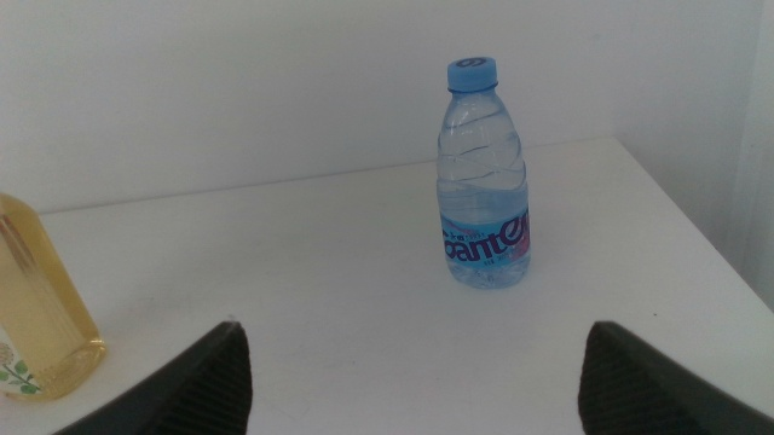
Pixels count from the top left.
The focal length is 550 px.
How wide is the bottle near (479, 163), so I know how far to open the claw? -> Approximately 6.0 centimeters.
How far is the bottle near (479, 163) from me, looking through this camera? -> About 36.6 centimeters.
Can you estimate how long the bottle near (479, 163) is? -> Estimated 16.4 centimeters.
